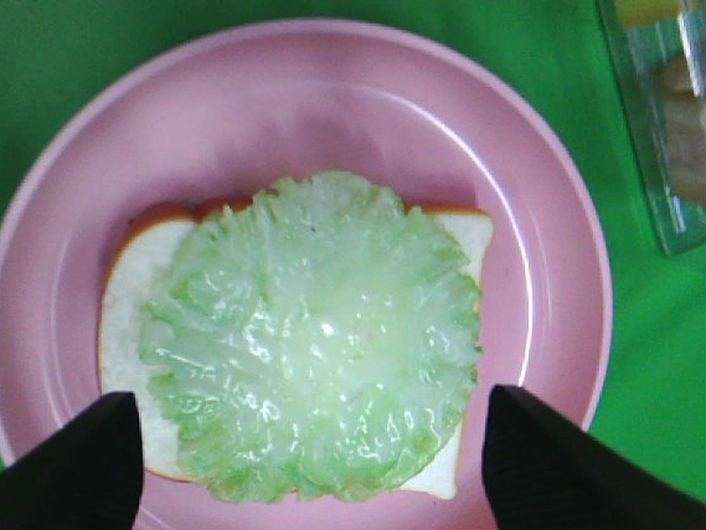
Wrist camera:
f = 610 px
Can you see if the bread slice is left of the fingertips?
A) No B) Yes
B
please estimate depth for the bread slice
A) 6.7 cm B) 11.3 cm C) 19.3 cm D) 32.7 cm
C
